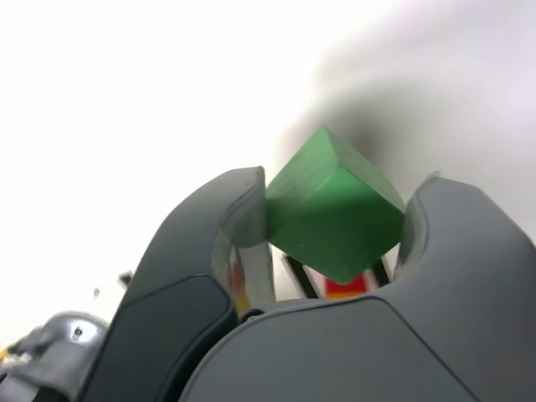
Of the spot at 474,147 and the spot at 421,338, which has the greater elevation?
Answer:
the spot at 421,338
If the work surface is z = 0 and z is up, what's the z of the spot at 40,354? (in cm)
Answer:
around 3.6cm
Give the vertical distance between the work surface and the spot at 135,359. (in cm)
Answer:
around 23.9cm
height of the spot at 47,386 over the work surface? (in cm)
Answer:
around 7.7cm
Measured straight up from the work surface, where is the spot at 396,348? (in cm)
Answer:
around 24.0cm
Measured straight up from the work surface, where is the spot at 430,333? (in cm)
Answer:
around 23.7cm
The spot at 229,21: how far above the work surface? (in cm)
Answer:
around 0.0cm
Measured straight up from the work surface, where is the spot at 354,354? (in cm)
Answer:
around 24.1cm
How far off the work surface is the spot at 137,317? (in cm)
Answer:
around 23.1cm
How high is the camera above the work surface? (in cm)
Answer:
around 27.7cm
